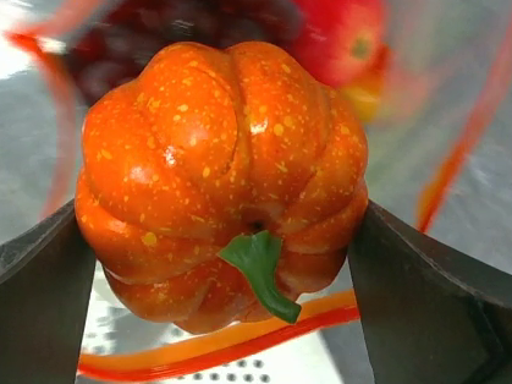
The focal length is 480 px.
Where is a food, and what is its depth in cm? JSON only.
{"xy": [223, 146], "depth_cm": 10.1}
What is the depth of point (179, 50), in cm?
11.3
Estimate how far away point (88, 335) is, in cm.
32.9
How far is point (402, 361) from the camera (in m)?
0.101
